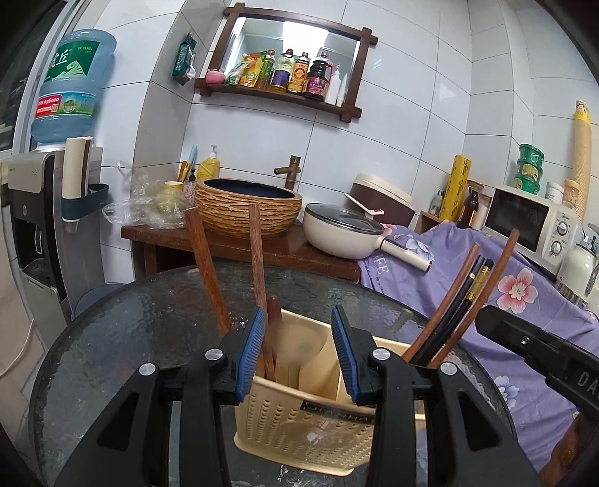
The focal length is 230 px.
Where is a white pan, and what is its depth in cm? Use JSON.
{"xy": [340, 232], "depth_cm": 67.6}
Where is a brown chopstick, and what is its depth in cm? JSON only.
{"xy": [448, 345], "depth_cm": 13.2}
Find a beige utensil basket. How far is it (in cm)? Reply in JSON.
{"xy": [310, 426], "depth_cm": 11.8}
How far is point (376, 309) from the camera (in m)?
0.51
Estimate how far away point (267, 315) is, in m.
0.16
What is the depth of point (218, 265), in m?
0.54
